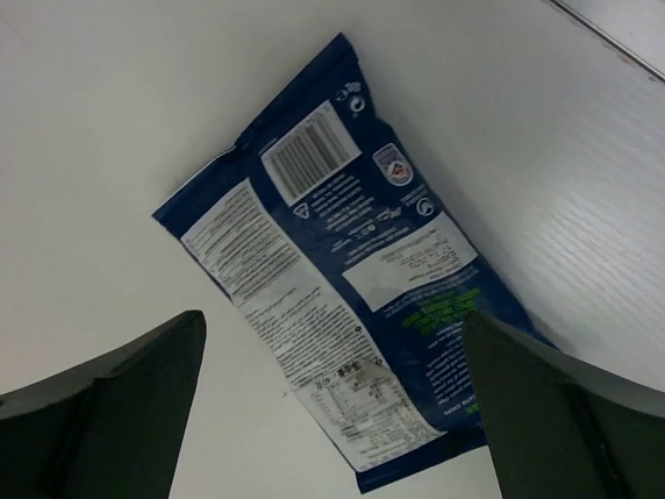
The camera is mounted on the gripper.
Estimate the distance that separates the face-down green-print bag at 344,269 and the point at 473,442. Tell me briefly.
~10.6 cm
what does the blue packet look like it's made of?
thin plastic film
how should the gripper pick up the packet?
grip it gently across its narrower width so it doesn't get crushed or torn.
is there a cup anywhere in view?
no, there's no cup in view.
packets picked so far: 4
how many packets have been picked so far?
4 packets
